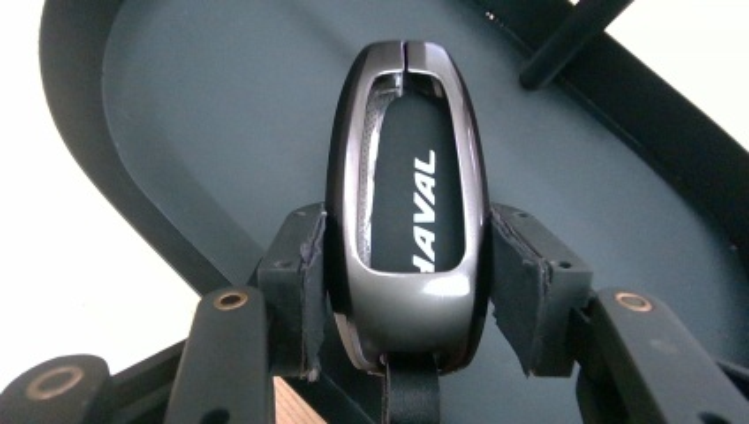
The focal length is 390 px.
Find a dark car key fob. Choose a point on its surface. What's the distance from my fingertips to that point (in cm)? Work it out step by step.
Where the fingertips would meet: pixel (404, 234), depth ≈ 11.2 cm
Dark car key fob: pixel (407, 205), depth ≈ 8.9 cm
Forward = object depth - fingertip depth = 8.9 - 11.2 = -2.3 cm
Right of the fingertips ≈ -0.1 cm
Down from the fingertips ≈ -0.8 cm
Straight-line distance = √(forward² + right² + down²) = √((-2.3)² + (-0.1)² + (-0.8)²) = 2.4 cm
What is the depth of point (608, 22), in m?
0.11
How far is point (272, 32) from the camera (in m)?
0.16
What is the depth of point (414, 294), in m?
0.09
